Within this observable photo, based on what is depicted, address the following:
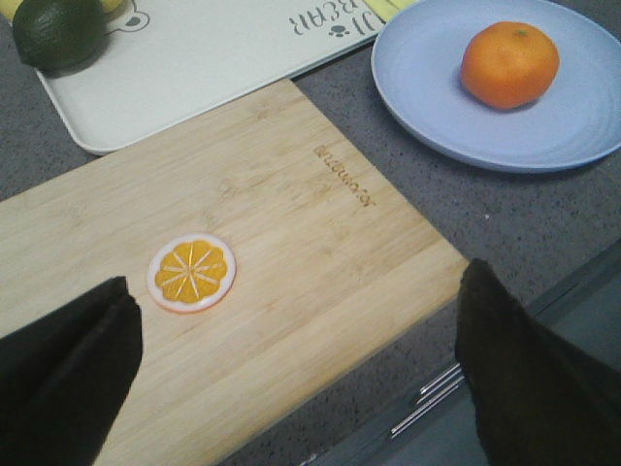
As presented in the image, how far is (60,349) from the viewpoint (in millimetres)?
76

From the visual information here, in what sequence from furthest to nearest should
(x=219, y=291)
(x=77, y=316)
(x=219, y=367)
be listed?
(x=219, y=291) > (x=219, y=367) > (x=77, y=316)

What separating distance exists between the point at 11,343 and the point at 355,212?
10.94 inches

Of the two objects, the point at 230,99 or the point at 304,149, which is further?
the point at 230,99

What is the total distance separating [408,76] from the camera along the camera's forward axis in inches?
17.12

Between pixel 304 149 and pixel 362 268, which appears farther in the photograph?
pixel 304 149

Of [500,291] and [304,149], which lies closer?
[500,291]

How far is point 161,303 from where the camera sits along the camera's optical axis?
0.981 feet

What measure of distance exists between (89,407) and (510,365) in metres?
0.074

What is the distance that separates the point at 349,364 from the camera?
28.3cm

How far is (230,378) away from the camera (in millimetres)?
278

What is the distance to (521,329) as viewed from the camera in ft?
0.274

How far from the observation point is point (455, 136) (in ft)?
1.286

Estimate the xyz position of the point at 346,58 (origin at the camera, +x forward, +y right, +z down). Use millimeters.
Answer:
(461, 34, -147)

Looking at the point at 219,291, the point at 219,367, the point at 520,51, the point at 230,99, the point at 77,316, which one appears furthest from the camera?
the point at 230,99

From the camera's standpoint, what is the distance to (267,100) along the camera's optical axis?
0.404 m

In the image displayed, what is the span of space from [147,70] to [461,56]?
29.5 cm

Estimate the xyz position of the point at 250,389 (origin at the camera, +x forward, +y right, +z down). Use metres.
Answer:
(0.274, -0.035, 0.102)

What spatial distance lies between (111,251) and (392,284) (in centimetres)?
19.0

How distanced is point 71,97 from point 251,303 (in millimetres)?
267

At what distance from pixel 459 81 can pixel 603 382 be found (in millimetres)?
403

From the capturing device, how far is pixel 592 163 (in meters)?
0.383

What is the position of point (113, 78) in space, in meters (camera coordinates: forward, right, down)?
(0.441, -0.183, -0.123)
